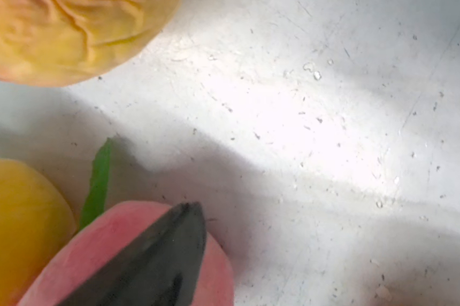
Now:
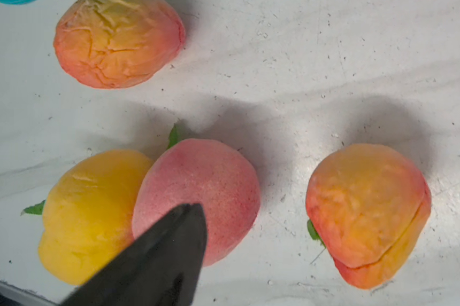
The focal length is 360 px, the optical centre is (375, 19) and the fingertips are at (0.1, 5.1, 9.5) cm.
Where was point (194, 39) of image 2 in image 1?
[185, 25]
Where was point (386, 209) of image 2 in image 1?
out of view
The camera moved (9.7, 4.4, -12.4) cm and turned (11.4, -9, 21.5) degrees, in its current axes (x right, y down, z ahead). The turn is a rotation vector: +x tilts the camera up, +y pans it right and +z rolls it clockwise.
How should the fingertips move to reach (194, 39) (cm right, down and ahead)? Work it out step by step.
Same point in image 1: (185, 25)
Lens distortion: small
With the camera's turn undone = (185, 25) rotated by (-11.4, 9, -21.5) degrees = (273, 152)
Shift in y = 152 - 39 = 113 px
Pixels from centre = 152 - 19 = 133 px
Depth = (focal length · move down - pixels from centre · move ahead) / shift = (360 · 4.4 - 133 · (-12.4)) / 113 = (1584 - (-1649.2)) / 113 = 3233.2 / 113 = 28.6 cm
Right of the camera = (x - centre x) · depth / focal length = (194 - 375) · 28.6 / 360 = -14.4 cm
Down from the camera = (y - centre y) · depth / focal length = (39 - 19) · 28.6 / 360 = 1.6 cm
From the fingertips = (right, down, depth) - fingertips = (-14.4, 1.6, 28.6) - (0.1, 5.1, 9.5) = (-14.5, -3.5, 19.1) cm
Is that point where the fingertips would close? no
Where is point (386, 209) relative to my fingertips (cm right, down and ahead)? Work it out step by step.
Same point in image 1: out of view, so can't triangulate
Estimated depth ≈ 19.7 cm
Right of the camera ≈ 0.6 cm
Down from the camera ≈ 9.7 cm
From the fingertips = (right, down, depth) - fingertips = (0.6, 9.7, 19.7) - (0.1, 5.1, 9.5) = (0.5, 4.6, 10.2) cm
Is that point where the fingertips would close? no
